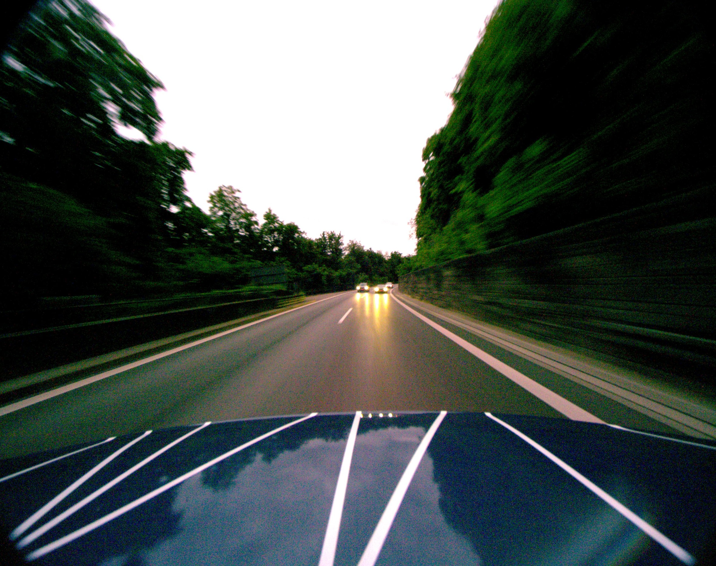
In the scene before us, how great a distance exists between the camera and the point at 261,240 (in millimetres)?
55746

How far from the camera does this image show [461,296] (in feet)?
36.3

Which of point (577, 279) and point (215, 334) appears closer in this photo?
point (577, 279)

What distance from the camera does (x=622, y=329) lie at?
3.99 meters

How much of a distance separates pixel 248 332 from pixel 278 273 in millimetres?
13647

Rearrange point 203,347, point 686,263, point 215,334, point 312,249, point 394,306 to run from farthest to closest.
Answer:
point 312,249 > point 394,306 > point 215,334 > point 203,347 > point 686,263

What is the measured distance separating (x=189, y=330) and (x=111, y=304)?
6.04 metres

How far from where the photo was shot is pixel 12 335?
7.54 m

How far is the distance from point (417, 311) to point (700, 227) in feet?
37.5

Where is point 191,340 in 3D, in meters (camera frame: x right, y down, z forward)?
(-4.90, 1.59, 7.35)

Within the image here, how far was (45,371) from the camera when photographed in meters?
4.50

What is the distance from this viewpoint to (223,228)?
52.9 metres

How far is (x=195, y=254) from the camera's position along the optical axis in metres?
28.8

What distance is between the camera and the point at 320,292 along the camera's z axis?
51.3 m

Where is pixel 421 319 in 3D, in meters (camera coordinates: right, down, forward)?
(2.77, 1.49, 11.15)

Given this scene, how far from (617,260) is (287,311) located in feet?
46.7

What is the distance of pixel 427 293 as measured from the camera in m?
17.9

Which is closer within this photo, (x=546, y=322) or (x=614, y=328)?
(x=614, y=328)

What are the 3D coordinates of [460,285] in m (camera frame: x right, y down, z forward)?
(4.46, 0.00, 11.14)

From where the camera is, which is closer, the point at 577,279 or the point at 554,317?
the point at 577,279

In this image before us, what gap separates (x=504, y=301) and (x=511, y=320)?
615 millimetres

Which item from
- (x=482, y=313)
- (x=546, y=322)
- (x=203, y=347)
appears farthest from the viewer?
(x=482, y=313)

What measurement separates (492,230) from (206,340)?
13.9 metres
